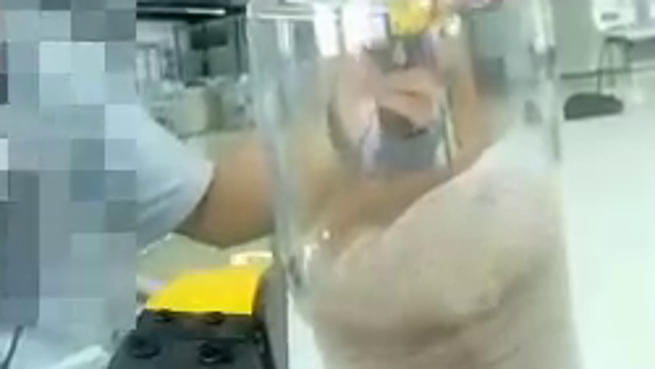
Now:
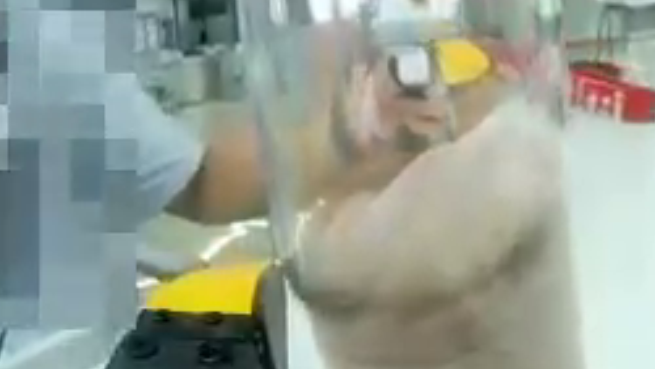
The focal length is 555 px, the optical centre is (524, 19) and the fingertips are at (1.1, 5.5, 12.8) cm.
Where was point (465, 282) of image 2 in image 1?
[467, 313]
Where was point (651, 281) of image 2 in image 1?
[651, 310]
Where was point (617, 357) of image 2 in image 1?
out of view
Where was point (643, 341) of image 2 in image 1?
[642, 368]
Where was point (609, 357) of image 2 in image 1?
out of view
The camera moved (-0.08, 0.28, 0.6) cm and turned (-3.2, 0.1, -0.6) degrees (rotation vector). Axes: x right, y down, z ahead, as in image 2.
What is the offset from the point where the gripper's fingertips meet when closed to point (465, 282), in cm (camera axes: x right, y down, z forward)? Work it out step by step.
Match in image 1: (467, 313)
Lens distortion: too large to triangulate
Depth ≈ 10.0 cm
Right of the camera ≈ -1.1 cm
Down from the camera ≈ 5.2 cm
From the fingertips = (right, down, depth) − fingertips = (-1.1, 5.2, 10.0) − (1.1, 5.5, 12.8) = (-2.2, -0.3, -2.8) cm
Between the fingers? maybe
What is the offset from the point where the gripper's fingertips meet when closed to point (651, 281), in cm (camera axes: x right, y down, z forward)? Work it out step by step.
Match in image 1: (651, 310)
Lens distortion: too large to triangulate
Depth ≈ 22.4 cm
Right of the camera ≈ 5.7 cm
Down from the camera ≈ 11.8 cm
From the fingertips = (right, down, depth) − fingertips = (5.7, 11.8, 22.4) − (1.1, 5.5, 12.8) = (4.6, 6.3, 9.6) cm
Between the fingers? no
